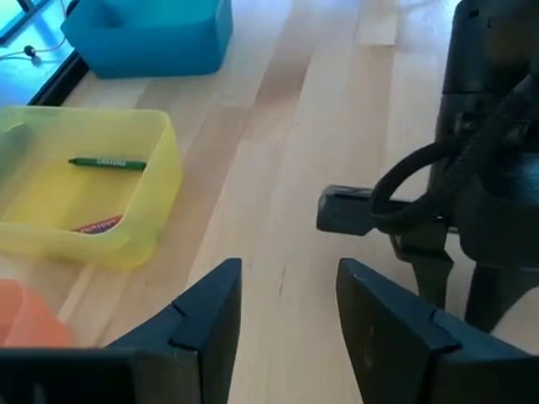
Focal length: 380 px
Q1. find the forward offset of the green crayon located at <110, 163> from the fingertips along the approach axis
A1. 277 mm from the fingertips.

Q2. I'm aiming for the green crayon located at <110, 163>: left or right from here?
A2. Should be left.

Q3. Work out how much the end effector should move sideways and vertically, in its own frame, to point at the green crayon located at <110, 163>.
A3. The gripper should go 161 mm to the left and 26 mm down.

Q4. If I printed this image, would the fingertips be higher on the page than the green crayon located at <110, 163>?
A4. No.

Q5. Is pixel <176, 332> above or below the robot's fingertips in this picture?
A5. In the picture, pixel <176, 332> is below the robot's fingertips.

